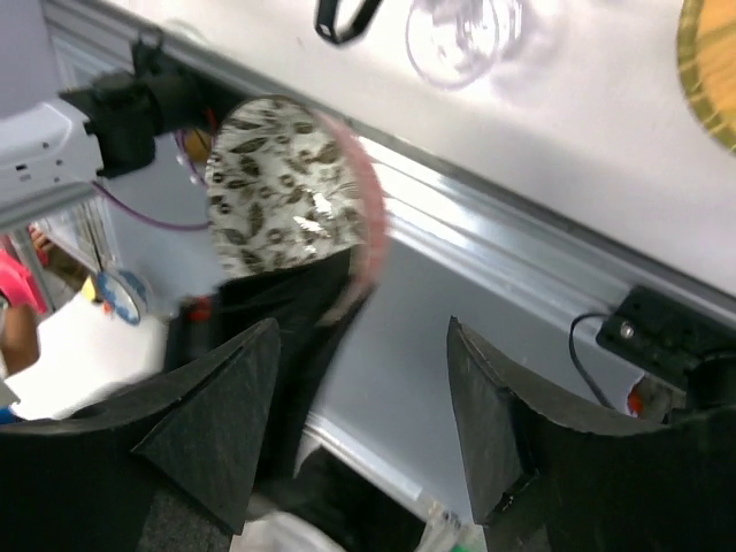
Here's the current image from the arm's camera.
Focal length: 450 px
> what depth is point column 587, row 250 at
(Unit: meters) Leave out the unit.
0.37
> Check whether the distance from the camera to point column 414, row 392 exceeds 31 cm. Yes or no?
yes
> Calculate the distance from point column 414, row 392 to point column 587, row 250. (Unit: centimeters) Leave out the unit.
31
